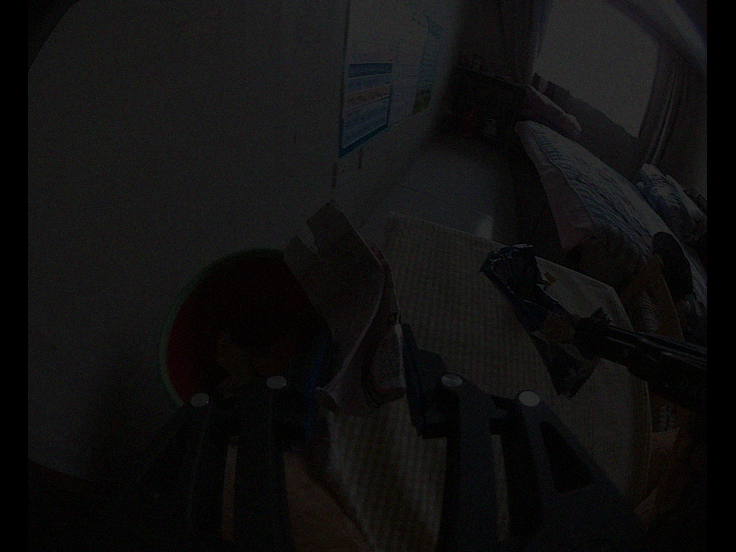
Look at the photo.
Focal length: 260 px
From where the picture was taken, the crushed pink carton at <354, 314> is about 0.12 m away.
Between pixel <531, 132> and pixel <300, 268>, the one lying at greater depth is pixel <531, 132>.
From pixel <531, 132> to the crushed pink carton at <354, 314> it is 1.92 m.
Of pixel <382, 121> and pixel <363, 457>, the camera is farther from pixel <382, 121>.
